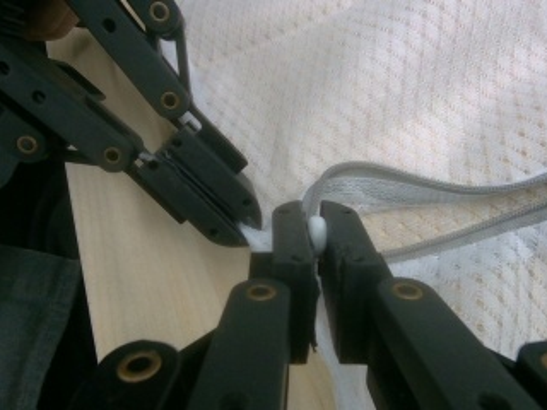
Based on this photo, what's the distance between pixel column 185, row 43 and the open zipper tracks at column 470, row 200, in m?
0.109 meters

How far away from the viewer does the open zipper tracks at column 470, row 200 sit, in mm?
131 millimeters

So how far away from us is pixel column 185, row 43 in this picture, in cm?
10.9 centimeters

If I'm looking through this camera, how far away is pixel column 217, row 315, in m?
0.137 meters

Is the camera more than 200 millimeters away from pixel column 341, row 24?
no

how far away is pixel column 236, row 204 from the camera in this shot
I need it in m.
0.116 meters

